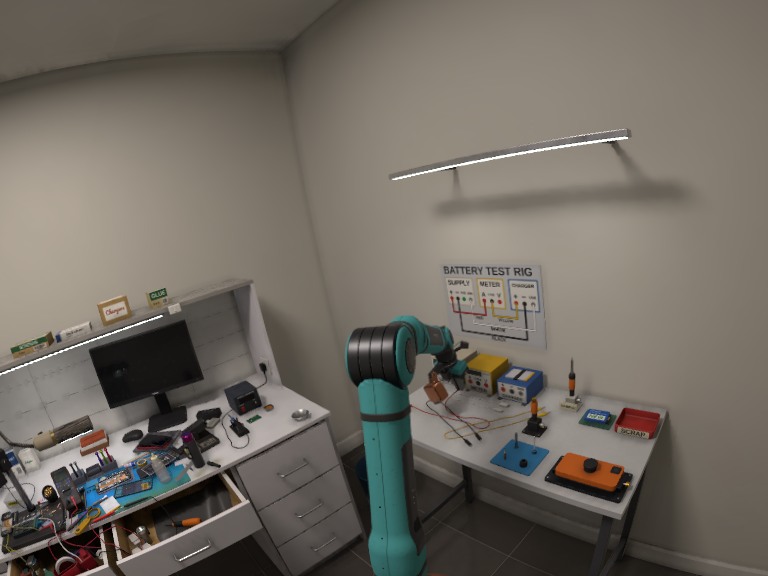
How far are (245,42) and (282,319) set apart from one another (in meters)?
1.520

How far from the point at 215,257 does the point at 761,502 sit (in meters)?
2.484

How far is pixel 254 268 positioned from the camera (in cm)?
193.6

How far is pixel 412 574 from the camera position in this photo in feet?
2.093

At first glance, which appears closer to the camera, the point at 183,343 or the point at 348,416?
the point at 183,343

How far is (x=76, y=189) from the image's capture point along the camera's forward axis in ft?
4.313

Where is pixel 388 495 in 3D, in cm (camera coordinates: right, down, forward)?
(0.8, 39.0, 66.2)

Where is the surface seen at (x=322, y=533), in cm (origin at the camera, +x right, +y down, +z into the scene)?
(-26.4, 105.3, 143.0)

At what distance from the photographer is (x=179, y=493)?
1.189 metres

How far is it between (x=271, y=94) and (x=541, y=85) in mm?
1506

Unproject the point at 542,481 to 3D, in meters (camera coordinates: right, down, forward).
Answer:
(0.404, 0.493, 0.853)

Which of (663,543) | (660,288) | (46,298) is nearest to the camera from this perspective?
(660,288)

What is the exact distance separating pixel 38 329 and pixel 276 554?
140.8 cm

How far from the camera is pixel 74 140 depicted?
50.25 inches

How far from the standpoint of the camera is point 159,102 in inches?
60.03

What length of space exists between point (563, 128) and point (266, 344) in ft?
4.815

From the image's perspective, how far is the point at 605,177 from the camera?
948 millimetres

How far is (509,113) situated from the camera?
1.108 m

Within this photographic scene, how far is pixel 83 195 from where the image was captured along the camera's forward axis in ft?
4.397

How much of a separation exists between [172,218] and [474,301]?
1408 mm

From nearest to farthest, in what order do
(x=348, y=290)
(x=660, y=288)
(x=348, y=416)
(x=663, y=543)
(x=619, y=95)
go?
(x=619, y=95) → (x=660, y=288) → (x=663, y=543) → (x=348, y=290) → (x=348, y=416)

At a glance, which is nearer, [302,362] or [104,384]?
[104,384]

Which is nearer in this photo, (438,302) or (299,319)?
(438,302)
